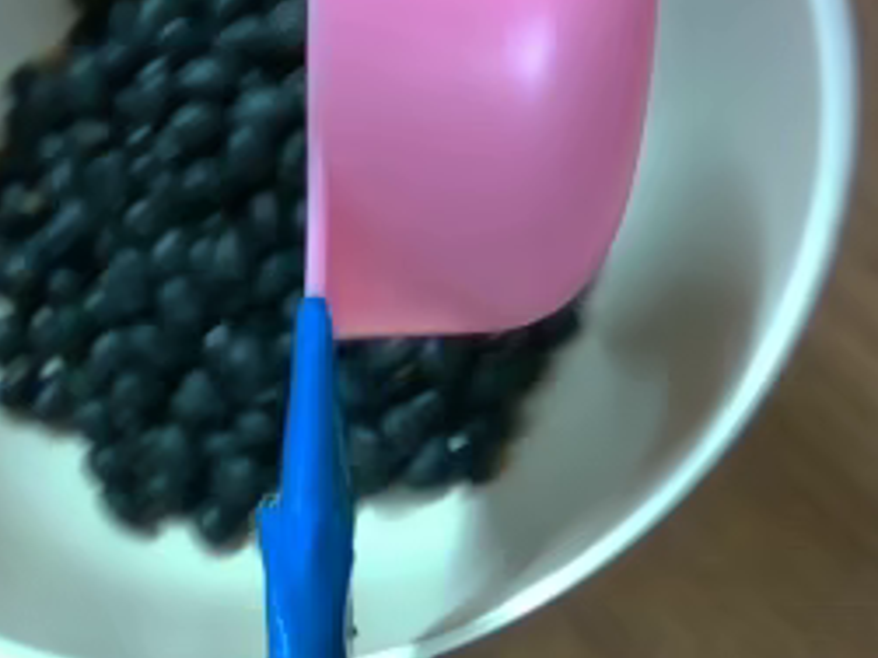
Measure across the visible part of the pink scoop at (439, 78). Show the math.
Actual size ≈ 3.5 cm
Edges: (309, 78), (648, 78)
Apparent size = 648 - 309 = 339 px
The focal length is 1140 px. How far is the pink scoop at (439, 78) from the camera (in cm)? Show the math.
Distance from the camera = focal length * actual size / apparent size = 1140 * 3.5 / 339 = 11.8 cm
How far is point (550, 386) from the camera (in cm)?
20.3
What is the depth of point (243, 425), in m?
0.198
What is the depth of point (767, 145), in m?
0.162
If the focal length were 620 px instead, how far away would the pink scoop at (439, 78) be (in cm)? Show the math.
Distance from the camera = focal length * actual size / apparent size = 620 * 3.5 / 339 = 6.4 cm
